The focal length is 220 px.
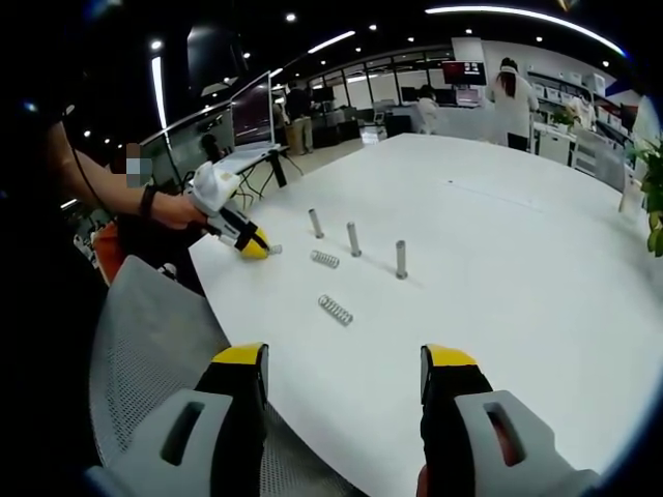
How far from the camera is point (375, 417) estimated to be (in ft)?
0.532

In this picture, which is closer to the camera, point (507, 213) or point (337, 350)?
point (337, 350)

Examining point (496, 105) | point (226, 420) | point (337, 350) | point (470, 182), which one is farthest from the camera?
point (496, 105)

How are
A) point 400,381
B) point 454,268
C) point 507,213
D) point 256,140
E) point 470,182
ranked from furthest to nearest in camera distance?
point 256,140
point 470,182
point 507,213
point 454,268
point 400,381

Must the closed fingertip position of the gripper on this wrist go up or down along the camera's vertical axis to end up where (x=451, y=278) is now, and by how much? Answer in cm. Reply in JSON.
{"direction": "up", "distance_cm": 2.8}

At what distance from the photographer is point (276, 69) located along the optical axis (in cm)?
391.0

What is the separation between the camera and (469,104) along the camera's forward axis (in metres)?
2.198

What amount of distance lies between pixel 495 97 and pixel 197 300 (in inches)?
107.65

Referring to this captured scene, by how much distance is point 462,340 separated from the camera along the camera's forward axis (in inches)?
7.88

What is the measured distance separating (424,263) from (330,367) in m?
0.193

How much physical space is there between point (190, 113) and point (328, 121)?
3734 mm

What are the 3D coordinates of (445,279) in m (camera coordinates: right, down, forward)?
(0.144, 0.035, 0.272)

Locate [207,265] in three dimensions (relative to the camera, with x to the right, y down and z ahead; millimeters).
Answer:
(-297, 28, 431)

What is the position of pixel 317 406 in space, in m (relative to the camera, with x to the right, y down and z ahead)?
(-0.022, 0.154, 0.181)

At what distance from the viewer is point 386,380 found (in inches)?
7.51

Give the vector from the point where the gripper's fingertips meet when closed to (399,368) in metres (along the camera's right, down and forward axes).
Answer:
(0.057, 0.056, 0.072)

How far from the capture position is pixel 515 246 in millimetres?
278

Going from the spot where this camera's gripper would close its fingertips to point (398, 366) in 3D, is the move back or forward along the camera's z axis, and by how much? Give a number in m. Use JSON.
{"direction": "forward", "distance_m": 0.074}

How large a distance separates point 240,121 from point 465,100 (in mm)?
3215

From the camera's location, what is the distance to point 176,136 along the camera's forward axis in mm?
3919

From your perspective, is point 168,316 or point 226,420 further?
point 168,316

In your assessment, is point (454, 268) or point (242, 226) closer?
point (454, 268)

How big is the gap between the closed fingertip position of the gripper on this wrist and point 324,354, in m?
0.118

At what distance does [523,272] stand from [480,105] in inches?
129.55

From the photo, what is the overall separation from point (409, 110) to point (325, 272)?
15.588 feet

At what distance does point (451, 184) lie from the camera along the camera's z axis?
48.0 cm

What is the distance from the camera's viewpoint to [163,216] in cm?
29.3
